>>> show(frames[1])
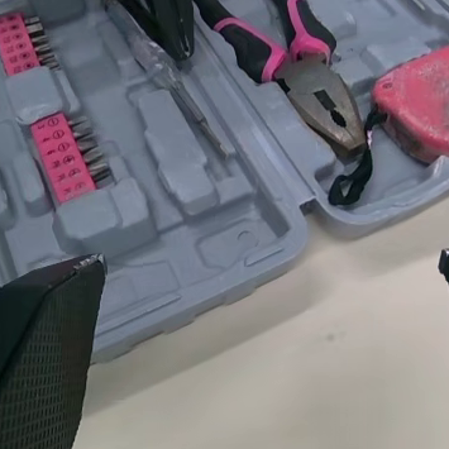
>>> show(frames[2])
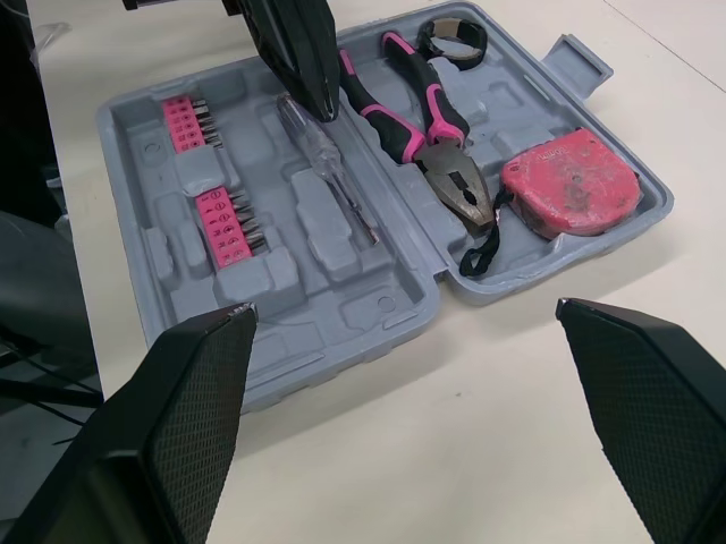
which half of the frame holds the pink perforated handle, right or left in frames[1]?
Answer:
Left.
